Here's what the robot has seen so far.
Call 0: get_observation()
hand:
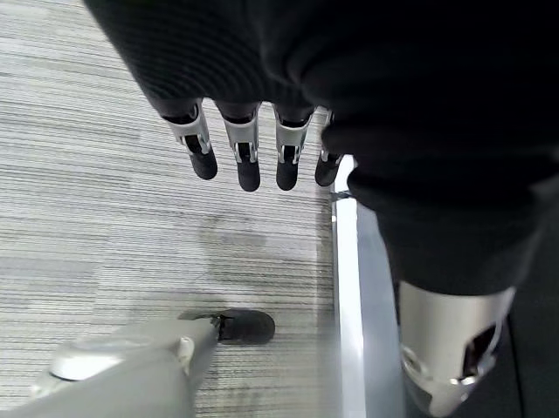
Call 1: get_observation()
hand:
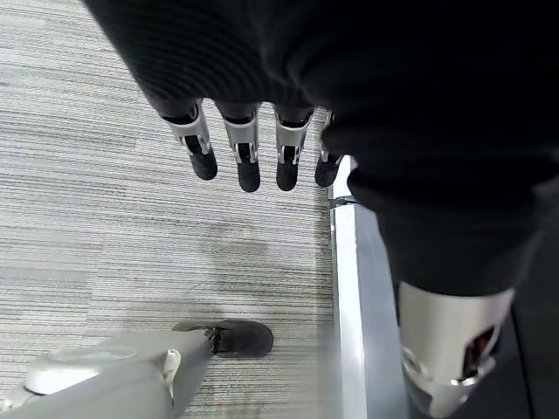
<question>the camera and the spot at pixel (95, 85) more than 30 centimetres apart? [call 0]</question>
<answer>Yes</answer>
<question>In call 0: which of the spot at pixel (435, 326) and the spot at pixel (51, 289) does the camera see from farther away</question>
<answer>The spot at pixel (51, 289)</answer>
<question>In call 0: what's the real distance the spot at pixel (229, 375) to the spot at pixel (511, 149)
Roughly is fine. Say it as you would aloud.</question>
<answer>Fifty-five centimetres</answer>
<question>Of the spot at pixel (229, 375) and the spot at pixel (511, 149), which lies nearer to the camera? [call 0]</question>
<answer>The spot at pixel (511, 149)</answer>
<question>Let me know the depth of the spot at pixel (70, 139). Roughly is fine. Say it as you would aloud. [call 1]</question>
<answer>Fifty-three centimetres</answer>
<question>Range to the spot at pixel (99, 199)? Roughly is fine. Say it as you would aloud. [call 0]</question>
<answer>Fifty-two centimetres</answer>
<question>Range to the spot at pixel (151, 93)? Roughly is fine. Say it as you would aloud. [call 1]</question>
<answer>Nine centimetres</answer>
